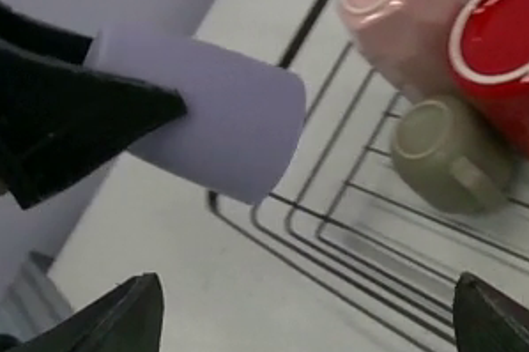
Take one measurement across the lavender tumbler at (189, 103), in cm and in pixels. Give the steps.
Actual span ~ 6.4 cm
Opposite edges: (167, 169), (211, 44)
Span in the image = sqrt((211 - 167)**2 + (169 - 44)**2) = 133 px
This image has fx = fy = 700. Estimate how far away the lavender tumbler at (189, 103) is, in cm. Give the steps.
Distance from the camera = focal length * actual span / span in the image = 700 * 6.4 / 133 = 33.7 cm
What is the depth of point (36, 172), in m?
0.295
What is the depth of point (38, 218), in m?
0.826
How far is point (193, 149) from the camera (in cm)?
33.1
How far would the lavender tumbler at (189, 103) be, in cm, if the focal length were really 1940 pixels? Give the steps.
Distance from the camera = focal length * actual span / span in the image = 1940 * 6.4 / 133 = 93.4 cm
